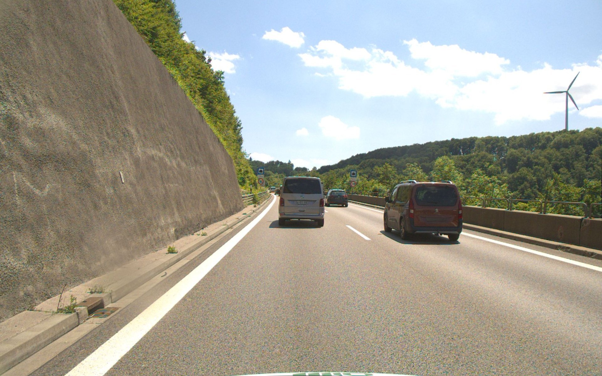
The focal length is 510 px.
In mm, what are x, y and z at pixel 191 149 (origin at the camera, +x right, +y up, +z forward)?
(-4075, 1208, 18017)

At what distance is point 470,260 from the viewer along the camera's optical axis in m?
11.3

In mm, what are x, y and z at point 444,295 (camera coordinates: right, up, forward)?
(2018, -1527, 7375)

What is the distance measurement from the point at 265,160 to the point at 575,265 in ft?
178

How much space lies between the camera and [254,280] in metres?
8.37

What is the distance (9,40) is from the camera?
6.85 m

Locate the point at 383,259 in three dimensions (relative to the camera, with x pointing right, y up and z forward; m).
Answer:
(1.73, -1.57, 11.25)

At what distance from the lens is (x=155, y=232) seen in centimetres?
1118

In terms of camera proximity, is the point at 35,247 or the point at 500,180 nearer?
the point at 35,247

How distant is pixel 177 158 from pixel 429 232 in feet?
25.8

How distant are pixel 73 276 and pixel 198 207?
10.1 m

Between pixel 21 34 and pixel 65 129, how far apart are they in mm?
1405

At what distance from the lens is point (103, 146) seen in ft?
30.5

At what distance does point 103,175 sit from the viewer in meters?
8.94

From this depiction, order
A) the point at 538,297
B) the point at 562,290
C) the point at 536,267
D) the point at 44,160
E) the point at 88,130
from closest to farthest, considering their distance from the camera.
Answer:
the point at 44,160 → the point at 538,297 → the point at 562,290 → the point at 88,130 → the point at 536,267

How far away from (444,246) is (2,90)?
1131cm

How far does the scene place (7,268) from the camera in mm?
5411

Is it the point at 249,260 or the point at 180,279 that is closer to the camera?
the point at 180,279

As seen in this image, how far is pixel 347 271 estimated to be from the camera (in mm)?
9257

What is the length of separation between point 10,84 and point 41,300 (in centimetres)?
266

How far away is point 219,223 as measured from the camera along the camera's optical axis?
1915 cm

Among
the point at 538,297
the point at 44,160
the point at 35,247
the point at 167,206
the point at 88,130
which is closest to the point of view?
the point at 35,247

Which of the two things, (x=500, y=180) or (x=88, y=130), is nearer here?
(x=88, y=130)
